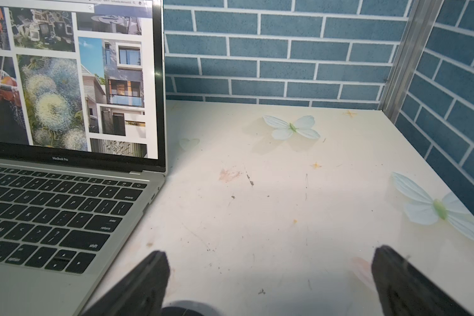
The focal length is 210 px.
### What lateral correction lines the TCP up with the laptop? (in mm)
281 millimetres to the left.

### distance camera the laptop
(in mm)
294 millimetres.

